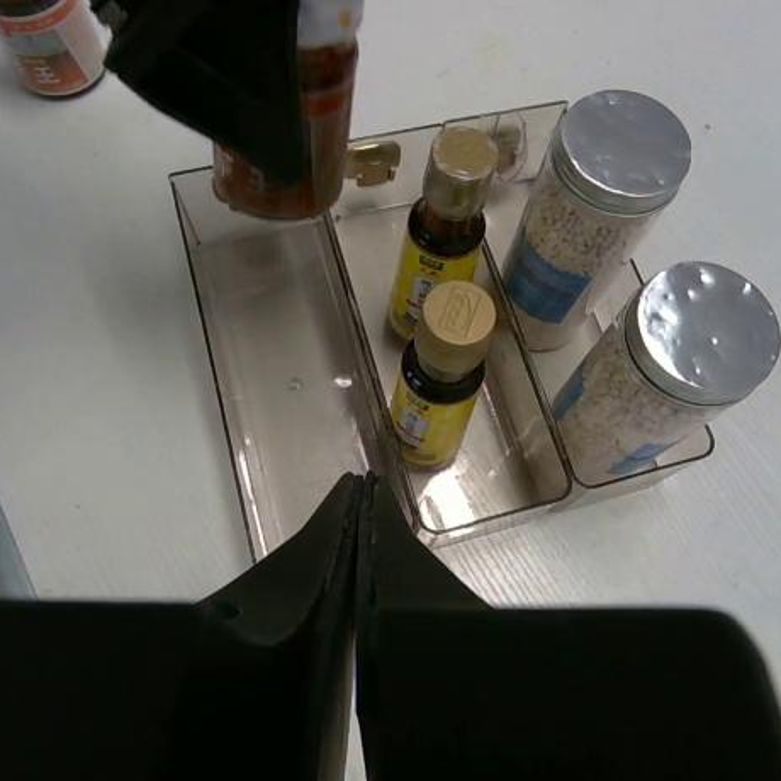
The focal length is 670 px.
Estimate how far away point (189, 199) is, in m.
0.384
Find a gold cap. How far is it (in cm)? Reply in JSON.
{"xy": [462, 162], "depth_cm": 26.7}
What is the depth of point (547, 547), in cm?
37.2
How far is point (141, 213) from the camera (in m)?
0.432
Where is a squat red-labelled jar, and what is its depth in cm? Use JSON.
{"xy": [50, 38], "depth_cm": 41.8}
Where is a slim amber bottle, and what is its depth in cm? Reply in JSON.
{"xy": [447, 224], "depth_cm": 29.6}
